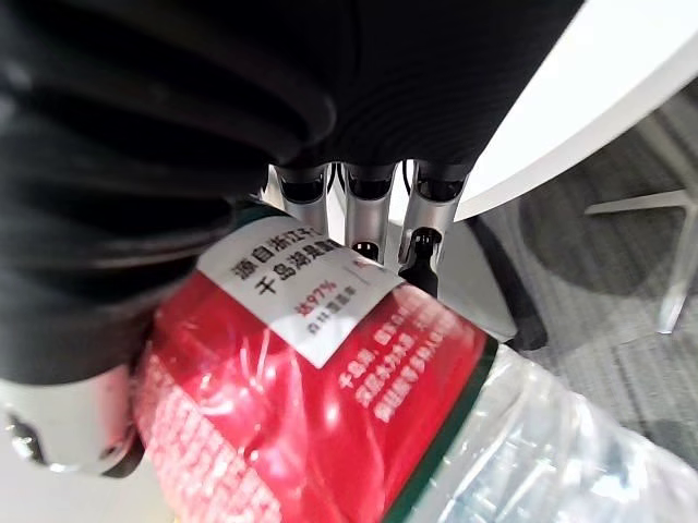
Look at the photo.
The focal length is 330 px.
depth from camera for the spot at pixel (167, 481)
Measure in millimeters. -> 73mm
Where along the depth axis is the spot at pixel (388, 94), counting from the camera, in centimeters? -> 5.6cm
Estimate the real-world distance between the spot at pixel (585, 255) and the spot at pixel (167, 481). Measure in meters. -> 0.828m
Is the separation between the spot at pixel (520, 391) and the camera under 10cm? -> yes
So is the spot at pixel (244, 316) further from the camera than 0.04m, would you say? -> yes
